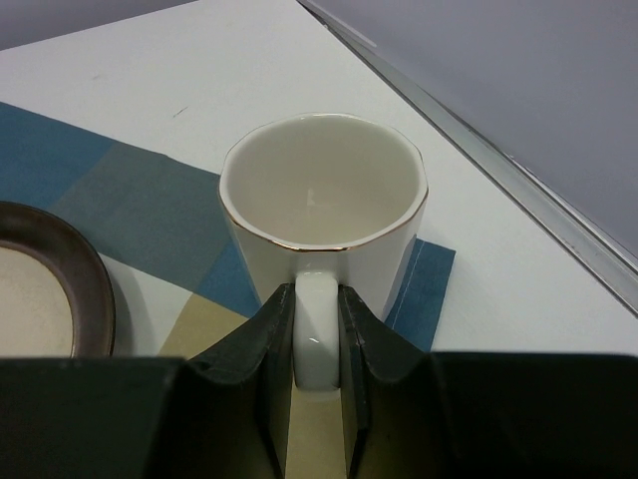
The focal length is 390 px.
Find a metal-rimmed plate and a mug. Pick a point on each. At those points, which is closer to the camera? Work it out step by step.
Metal-rimmed plate: pixel (32, 232), depth ≈ 25.0 cm
Mug: pixel (324, 190), depth ≈ 19.5 cm
Depths: 19.5 < 25.0
Closer: mug
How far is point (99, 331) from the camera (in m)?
0.211
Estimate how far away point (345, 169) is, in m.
0.188
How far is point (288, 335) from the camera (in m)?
0.107
